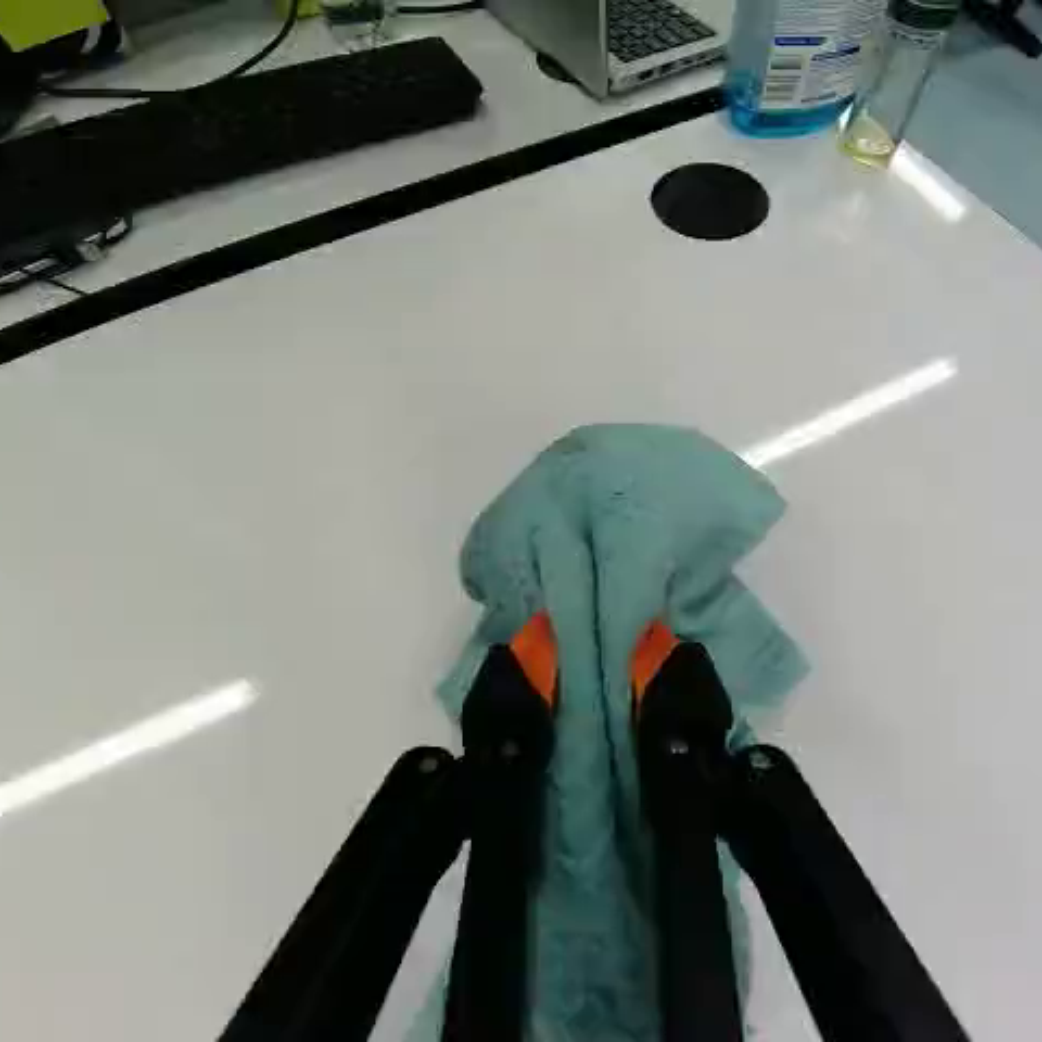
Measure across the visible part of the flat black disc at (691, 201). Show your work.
Real size ≈ 9.2 cm
Edges: (650, 201), (769, 201)
Apparent size = 769 − 650 = 119 px
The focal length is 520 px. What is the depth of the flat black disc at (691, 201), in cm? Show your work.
Depth = focal length × real size / apparent size = 520 × 9.2 / 119 = 40.2 cm
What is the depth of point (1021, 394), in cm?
32.4
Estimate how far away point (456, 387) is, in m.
0.33
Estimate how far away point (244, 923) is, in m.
0.21
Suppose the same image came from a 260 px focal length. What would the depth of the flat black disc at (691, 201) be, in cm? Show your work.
Depth = focal length × real size / apparent size = 260 × 9.2 / 119 = 20.1 cm
